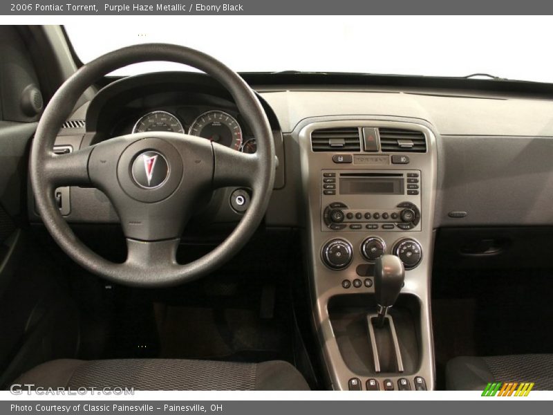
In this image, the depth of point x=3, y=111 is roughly 1066 mm.
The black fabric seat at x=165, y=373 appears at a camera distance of 912 mm.
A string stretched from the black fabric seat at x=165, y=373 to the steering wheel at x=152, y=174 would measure 324 mm.
